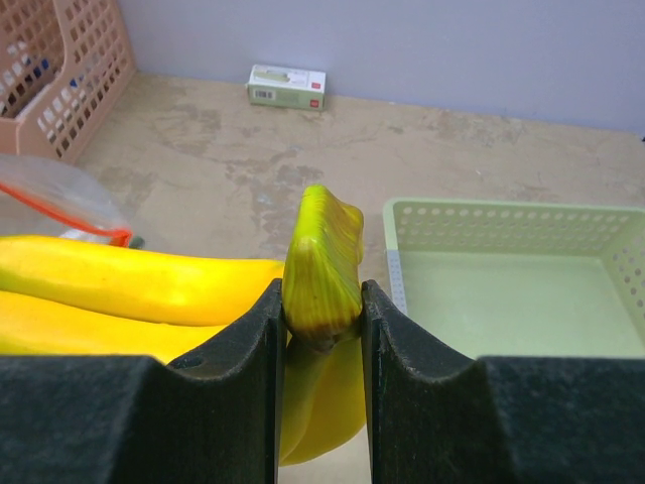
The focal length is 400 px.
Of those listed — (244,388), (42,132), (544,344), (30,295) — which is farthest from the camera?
(42,132)

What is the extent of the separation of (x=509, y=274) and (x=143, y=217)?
1.397 feet

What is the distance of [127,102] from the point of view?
57.7cm

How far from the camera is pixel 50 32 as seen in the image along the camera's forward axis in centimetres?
54.2

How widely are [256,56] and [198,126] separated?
147mm

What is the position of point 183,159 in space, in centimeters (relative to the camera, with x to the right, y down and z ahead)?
(-19.1, -11.5, 51.7)

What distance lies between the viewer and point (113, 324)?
0.167 m

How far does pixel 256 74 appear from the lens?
0.582m

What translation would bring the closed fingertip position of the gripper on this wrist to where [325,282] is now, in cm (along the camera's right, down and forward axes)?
(0.0, -0.6, -3.8)

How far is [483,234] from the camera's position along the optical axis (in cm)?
43.5

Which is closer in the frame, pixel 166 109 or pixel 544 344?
pixel 544 344

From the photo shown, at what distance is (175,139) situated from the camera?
53.8 centimetres

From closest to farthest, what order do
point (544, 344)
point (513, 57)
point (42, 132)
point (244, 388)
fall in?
point (244, 388) → point (544, 344) → point (42, 132) → point (513, 57)

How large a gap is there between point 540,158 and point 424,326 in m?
0.349

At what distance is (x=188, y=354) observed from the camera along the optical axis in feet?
0.262

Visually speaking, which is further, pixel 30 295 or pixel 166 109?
pixel 166 109

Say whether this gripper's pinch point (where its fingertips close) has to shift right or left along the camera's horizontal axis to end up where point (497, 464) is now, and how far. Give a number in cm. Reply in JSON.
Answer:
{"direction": "right", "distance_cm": 1.6}

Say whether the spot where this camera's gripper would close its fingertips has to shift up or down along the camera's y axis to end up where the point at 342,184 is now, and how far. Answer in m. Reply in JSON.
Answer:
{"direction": "up", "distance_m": 0.098}

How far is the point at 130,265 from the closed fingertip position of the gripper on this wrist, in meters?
0.099

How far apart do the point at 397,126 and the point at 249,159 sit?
0.753 feet

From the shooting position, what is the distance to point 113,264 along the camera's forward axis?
18.5 cm

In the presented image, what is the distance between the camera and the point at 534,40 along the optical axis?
0.547 metres

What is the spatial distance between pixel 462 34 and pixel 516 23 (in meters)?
0.071

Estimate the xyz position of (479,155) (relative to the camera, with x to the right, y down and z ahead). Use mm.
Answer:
(218, -133, 572)

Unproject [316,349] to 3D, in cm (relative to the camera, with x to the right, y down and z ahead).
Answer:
(-0.4, 3.1, 12.2)

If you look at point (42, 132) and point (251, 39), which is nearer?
point (42, 132)

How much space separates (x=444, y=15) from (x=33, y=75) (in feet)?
1.826
